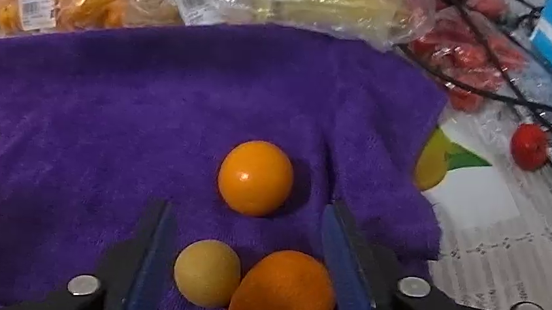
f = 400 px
estimated width of the small orange @ (257, 171) ... 3.4cm
closer to camera (the yellow-green fruit @ (206, 271) vs the small orange @ (257, 171)) ... the yellow-green fruit
the purple towel compared to the small red fruit @ (529, 145), nearer ... the small red fruit
